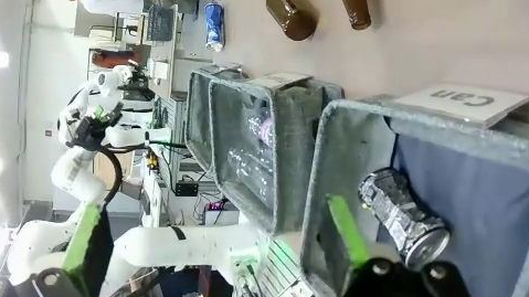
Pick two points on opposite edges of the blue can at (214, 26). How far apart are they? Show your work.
Actual span: about 13.6 cm
Endpoints: (214, 2), (214, 50)
Span in the image = 50 - 2 = 48 px
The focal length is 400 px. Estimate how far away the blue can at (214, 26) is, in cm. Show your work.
Depth = focal length * actual span / span in the image = 400 * 13.6 / 48 = 113.3 cm
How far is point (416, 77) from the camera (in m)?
0.39
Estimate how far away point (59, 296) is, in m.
0.08
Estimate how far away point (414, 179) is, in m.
0.38
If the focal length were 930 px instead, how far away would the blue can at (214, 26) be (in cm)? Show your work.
Depth = focal length * actual span / span in the image = 930 * 13.6 / 48 = 263.5 cm
